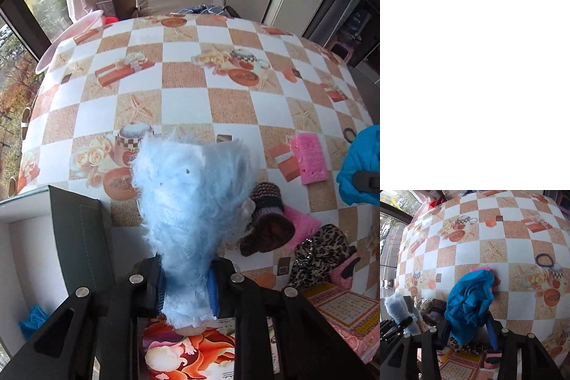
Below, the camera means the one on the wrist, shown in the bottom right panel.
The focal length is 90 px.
Is the point at (394, 307) or is the point at (447, 316) the farther one from the camera? Answer in a sentence. -> Of the point at (394, 307) and the point at (447, 316), the one sitting further away is the point at (394, 307).
Depth reading at the crumpled blue cloth at (472, 298)? Answer in a sentence. -> The camera is separated from the crumpled blue cloth at (472, 298) by 0.093 m.
Using depth, how far is the crumpled blue cloth at (472, 298) from the point at (394, 307)? Answer in a sentence. -> A string stretched from the crumpled blue cloth at (472, 298) to the point at (394, 307) would measure 0.174 m.
I'm trying to tell which is farther from the camera, the point at (451, 353) or the point at (437, 219). Answer in a sentence. -> In terms of distance to the camera, between the point at (451, 353) and the point at (437, 219) the larger belongs to the point at (437, 219).
Please compare the point at (407, 243) and the point at (500, 286) and say which is nearer to the camera. Answer in a sentence. -> The point at (407, 243) and the point at (500, 286) differ in depth, and the closer of them is the point at (500, 286).
the depth at the point at (411, 310)? Answer in a sentence. -> Judging by eye, the point at (411, 310) is 0.282 m from the camera.
